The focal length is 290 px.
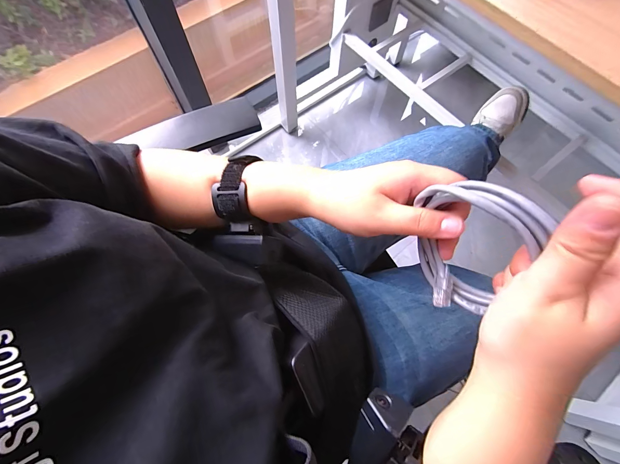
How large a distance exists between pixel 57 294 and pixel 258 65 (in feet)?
4.92

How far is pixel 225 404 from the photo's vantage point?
166 millimetres

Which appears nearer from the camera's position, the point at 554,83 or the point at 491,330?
the point at 491,330

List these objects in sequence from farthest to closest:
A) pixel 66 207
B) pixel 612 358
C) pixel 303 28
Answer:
pixel 303 28 > pixel 612 358 > pixel 66 207

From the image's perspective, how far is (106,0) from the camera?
108.0 cm

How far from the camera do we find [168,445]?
0.447ft

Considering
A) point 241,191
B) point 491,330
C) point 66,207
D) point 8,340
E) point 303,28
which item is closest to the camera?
point 8,340

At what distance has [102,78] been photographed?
1.02 m

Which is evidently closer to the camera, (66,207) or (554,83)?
(66,207)

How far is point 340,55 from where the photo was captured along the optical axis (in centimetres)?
102.5

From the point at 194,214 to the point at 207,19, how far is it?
1.20 metres

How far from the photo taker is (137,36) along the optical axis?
3.370 feet

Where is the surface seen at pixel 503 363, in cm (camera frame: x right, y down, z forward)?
(10.7, 7.3, 15.9)

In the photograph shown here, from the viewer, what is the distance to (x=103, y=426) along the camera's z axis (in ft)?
0.45

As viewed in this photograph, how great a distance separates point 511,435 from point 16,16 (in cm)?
159.6

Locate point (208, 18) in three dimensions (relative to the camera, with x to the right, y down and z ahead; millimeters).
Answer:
(-392, -819, 1126)

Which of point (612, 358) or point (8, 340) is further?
point (612, 358)

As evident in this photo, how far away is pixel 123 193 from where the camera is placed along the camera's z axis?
0.25 m

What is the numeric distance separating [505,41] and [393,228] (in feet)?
3.19

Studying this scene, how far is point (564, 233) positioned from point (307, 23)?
63.39 inches

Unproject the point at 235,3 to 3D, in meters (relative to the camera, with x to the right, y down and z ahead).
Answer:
(-0.292, -0.887, 1.143)

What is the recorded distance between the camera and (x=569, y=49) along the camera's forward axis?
1.101ft

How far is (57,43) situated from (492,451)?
1598 mm
